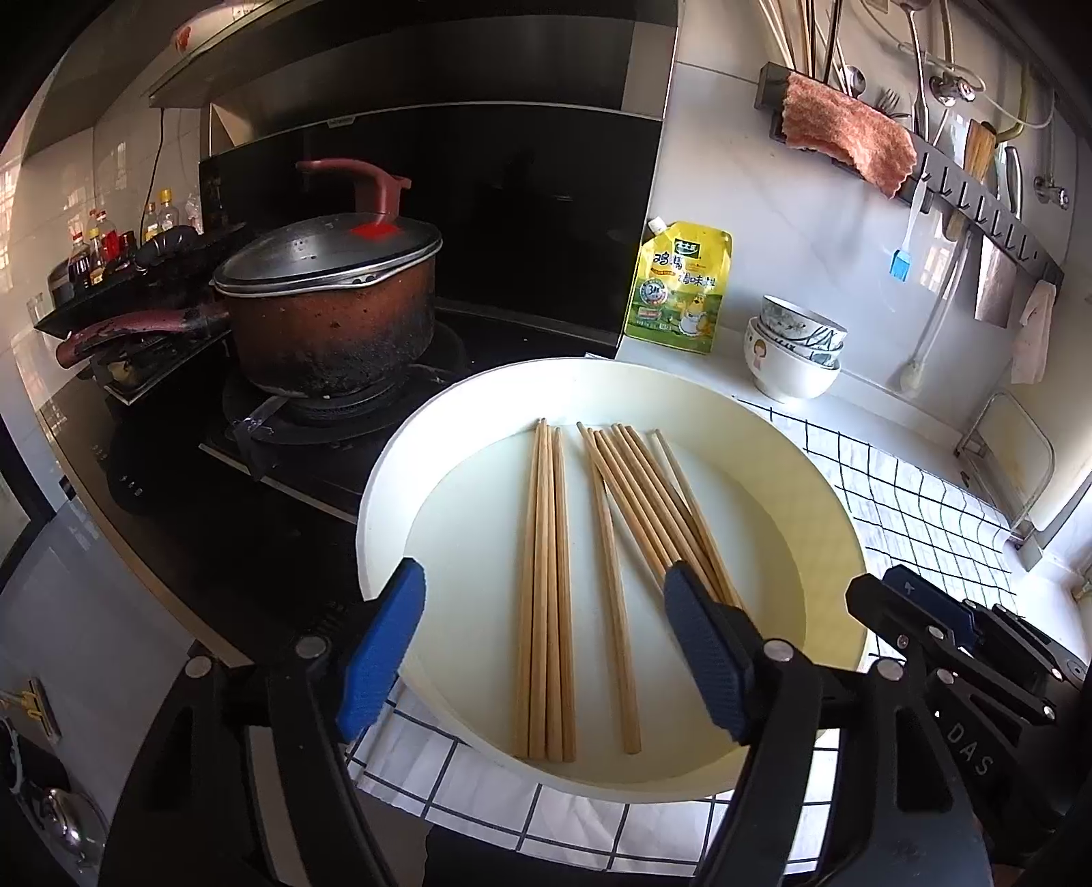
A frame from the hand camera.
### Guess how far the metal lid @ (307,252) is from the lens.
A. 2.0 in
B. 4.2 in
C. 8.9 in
C.

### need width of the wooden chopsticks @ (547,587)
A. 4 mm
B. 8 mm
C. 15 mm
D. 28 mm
D.

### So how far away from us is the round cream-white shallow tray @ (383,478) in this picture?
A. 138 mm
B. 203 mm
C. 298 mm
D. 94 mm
B.

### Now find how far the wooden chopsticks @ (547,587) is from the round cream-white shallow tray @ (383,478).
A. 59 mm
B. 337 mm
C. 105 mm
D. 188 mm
C.

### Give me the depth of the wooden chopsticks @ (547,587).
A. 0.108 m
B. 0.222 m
B.

